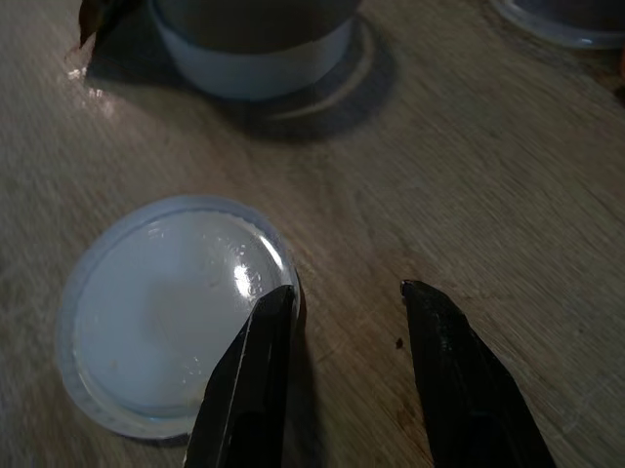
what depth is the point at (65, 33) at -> approx. 17.5cm
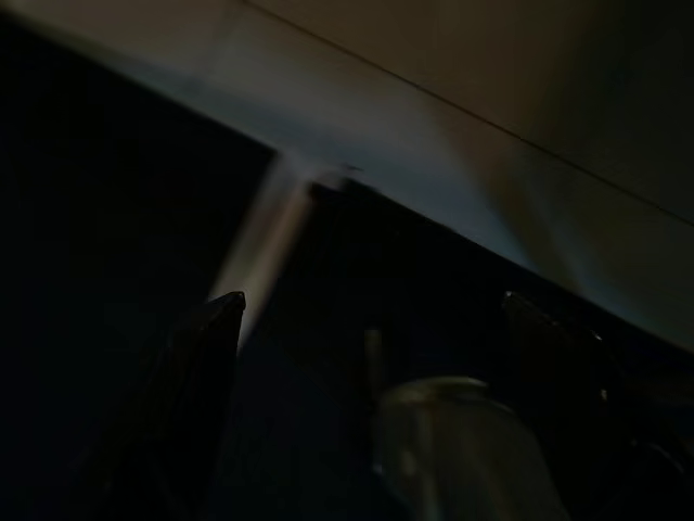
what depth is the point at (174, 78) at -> approx. 58.0cm
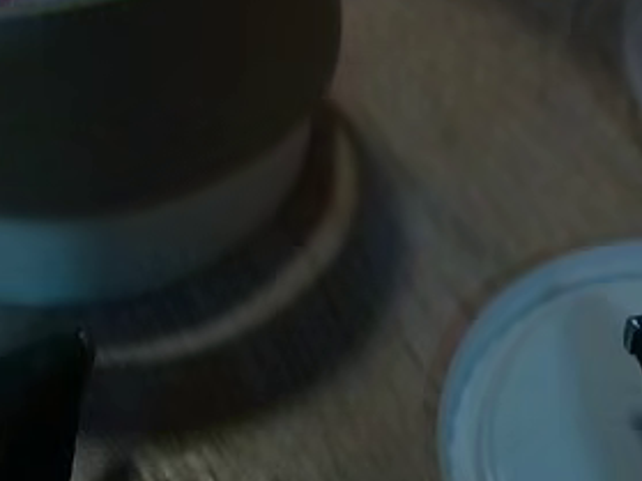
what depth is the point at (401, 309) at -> approx. 13.7cm
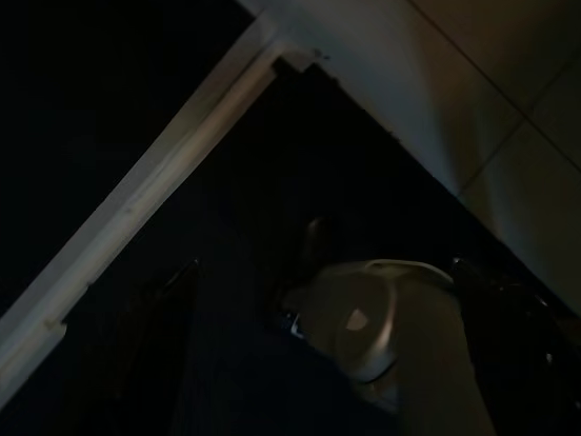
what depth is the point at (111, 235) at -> approx. 55.2cm
